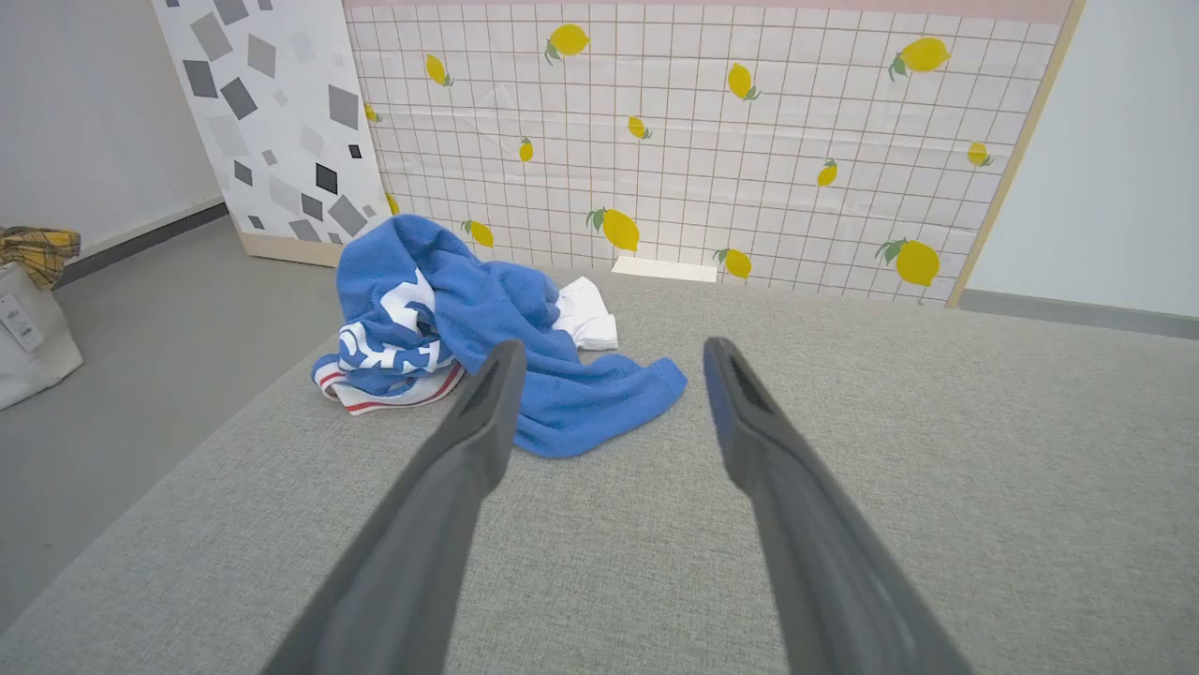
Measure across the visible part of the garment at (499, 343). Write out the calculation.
Physical span: about 23.6 cm
Endpoints: (337, 278), (665, 410)
Span in the image = sqrt((665 - 337)^2 + (410 - 278)^2) = 354 px
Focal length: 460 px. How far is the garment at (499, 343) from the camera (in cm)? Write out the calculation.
Depth = focal length * physical span / span in the image = 460 * 23.6 / 354 = 30.7 cm
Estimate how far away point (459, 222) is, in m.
1.081
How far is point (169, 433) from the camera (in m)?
0.794
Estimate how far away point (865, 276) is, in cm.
90.8
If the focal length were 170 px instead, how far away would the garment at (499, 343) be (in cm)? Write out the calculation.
Depth = focal length * physical span / span in the image = 170 * 23.6 / 354 = 11.3 cm
